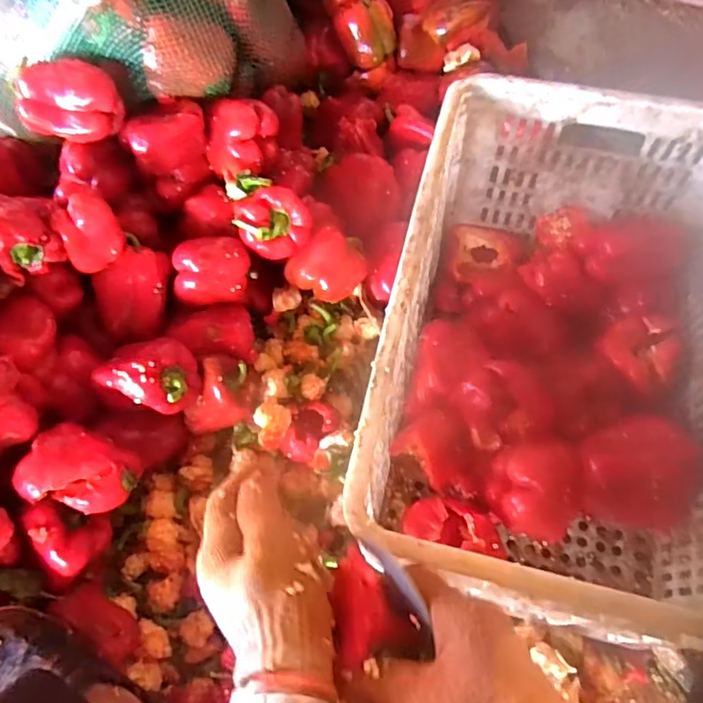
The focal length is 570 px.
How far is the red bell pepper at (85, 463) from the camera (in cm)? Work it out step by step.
Opposite edges: (29, 451), (127, 500)
Real size: about 11.7 cm
Size in pixels = sqrt((127 - 29)^2 + (500 - 451)^2) = 110 px
Distance from the camera = focal length * real size / size in pixels = 570 * 11.7 / 110 = 60.6 cm
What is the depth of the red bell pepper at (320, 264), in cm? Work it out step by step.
Opposite edges: (345, 236), (295, 287)
Real size: about 9.6 cm
Size in pixels = sqrt((345 - 295)^2 + (287 - 236)^2) = 71 px
Distance from the camera = focal length * real size / size in pixels = 570 * 9.6 / 71 = 77.1 cm
